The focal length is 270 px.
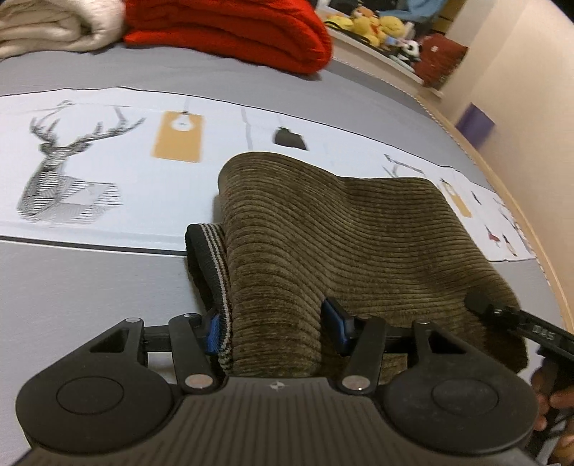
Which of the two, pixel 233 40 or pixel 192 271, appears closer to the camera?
pixel 192 271

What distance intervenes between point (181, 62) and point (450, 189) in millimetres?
720

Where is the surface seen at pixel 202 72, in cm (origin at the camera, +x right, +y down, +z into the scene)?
(-16.2, -35.5, 47.4)

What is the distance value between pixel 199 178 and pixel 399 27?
1.573 m

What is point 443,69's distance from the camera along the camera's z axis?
3.545 feet

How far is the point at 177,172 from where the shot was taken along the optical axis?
0.912 ft

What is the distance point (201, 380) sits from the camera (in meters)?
0.061

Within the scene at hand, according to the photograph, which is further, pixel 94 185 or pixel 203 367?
pixel 94 185

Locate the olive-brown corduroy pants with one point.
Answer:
(341, 244)

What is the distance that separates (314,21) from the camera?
51.9 cm

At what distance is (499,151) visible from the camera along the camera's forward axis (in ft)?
3.631

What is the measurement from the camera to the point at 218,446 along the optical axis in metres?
0.039

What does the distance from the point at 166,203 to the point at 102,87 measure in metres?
0.313

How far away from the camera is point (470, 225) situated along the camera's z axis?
1.633 ft

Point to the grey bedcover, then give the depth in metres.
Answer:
[71,286], 0.163 metres

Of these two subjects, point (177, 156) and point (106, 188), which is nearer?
point (106, 188)

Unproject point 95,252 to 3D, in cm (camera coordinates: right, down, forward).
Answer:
(-15.6, 1.2, 18.8)

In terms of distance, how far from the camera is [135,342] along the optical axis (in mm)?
75

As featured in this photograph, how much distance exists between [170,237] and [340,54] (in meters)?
1.304
